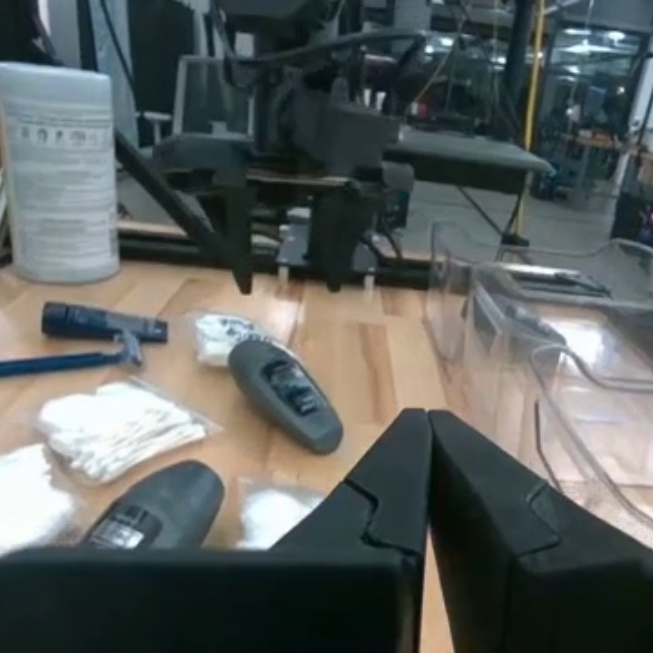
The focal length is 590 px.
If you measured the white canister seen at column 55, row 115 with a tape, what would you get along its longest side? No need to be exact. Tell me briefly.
Roughly 0.21 meters.
